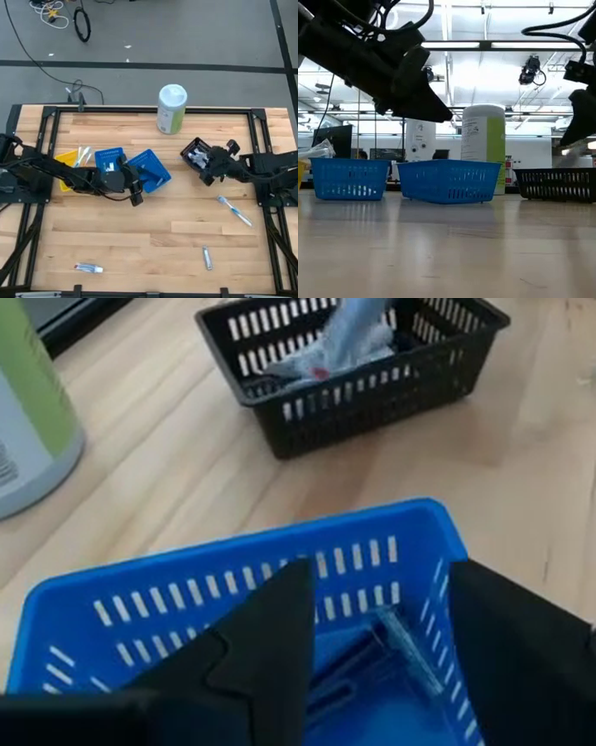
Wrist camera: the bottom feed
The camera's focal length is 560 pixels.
1. Do we move right or left to line up with the slim blue razor at (409, 649)?
right
2. How far is the slim blue razor at (409, 649) in front of your fingers, counting only the gripper's forward direction (metres)? Just the number.
0.085
3. From the hand camera, give the slim blue razor at (409, 649)'s vertical offset from the gripper centerline. [metres] Just the number. Use signs: + is up.
-0.075
